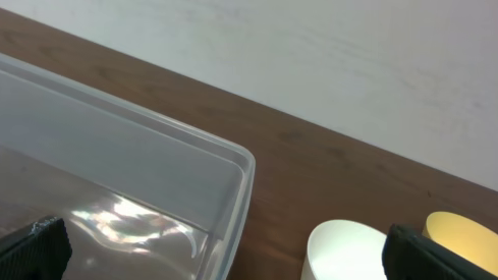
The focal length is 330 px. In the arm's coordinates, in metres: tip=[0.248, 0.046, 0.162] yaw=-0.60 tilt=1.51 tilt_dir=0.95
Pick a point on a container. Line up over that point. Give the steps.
Container: pixel (25, 148)
Going straight down, the gripper lands: below the picture
Gap right in the picture ≈ -0.179 m
Gap up in the picture ≈ 0.229 m
Picture right, in the arm's axes = (cos(yaw), sin(yaw)) = (cos(-0.60), sin(-0.60)) = (0.825, -0.565)
Picture up, in the arm's axes = (-sin(yaw), cos(yaw)) = (0.565, 0.825)
Move = gap right × picture right + gap up × picture up = -0.179 × (0.825, -0.565) + 0.229 × (0.565, 0.825) = (-0.018, 0.290) m
Goal = tip + move = (0.248, 0.046) + (-0.018, 0.290) = (0.230, 0.336) m
Length of the move = √((-0.018)² + 0.290²) = 0.291 m
Lined up to begin with (within 0.02 m)? 0.291 ≥ 0.02, so no
